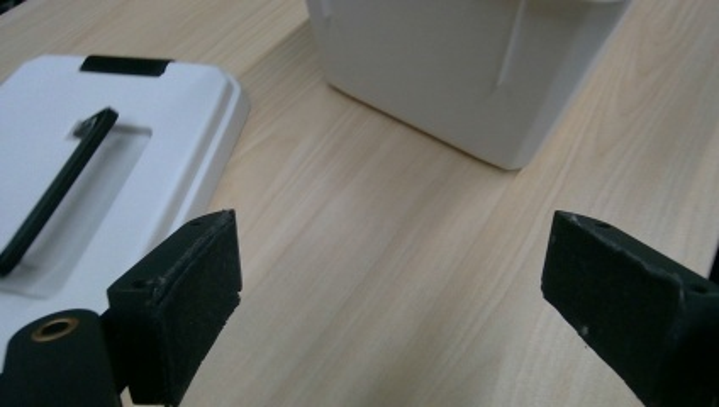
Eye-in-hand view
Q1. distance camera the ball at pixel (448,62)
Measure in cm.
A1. no ball in this image

Q2. Can you see the box? (Y/N)
A2. Y

Q3. From this vantage point, how far off is the spot at pixel (657,124)? Measure in cm.
A3. 23.6

Q4. How far away from the viewer does the spot at pixel (689,156) sit? Measure in cm.
A4. 22.2

